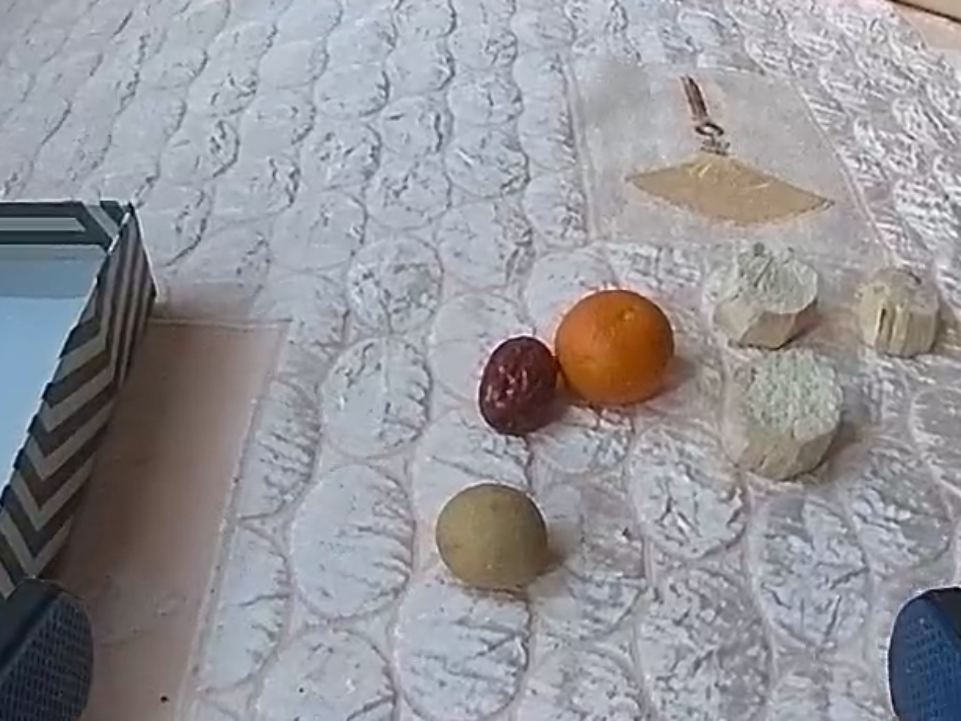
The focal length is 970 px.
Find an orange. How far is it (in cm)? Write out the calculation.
Location: (620, 340)
Edges: (554, 347), (673, 347)
Apparent size = 673 - 554 = 119 px
Physical size ~ 3.2 cm
Depth = focal length * physical size / apparent size = 970 * 3.2 / 119 = 26.1 cm
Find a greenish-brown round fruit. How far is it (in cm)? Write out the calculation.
Location: (488, 532)
Edges: (436, 537), (547, 537)
Apparent size = 547 - 436 = 111 px
Physical size ~ 2.5 cm
Depth = focal length * physical size / apparent size = 970 * 2.5 / 111 = 21.8 cm
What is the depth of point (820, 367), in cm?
25.1
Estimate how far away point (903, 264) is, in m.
0.318
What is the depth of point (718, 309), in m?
0.287
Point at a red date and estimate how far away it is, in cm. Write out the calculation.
Location: (514, 397)
Edges: (518, 337), (518, 434)
Apparent size = 434 - 337 = 97 px
Physical size ~ 2.6 cm
Depth = focal length * physical size / apparent size = 970 * 2.6 / 97 = 26.0 cm
